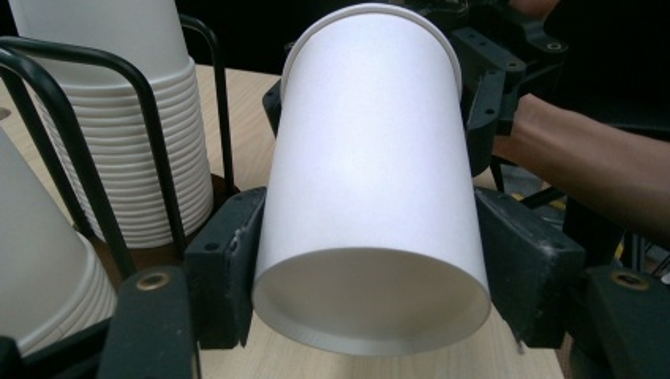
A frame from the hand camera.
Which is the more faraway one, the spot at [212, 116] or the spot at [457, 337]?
the spot at [212, 116]
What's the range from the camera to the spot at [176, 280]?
6.2 cm
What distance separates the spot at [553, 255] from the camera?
6.2 cm
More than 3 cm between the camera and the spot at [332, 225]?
yes
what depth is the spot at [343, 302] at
7.6 cm
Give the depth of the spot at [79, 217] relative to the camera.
19.9 cm
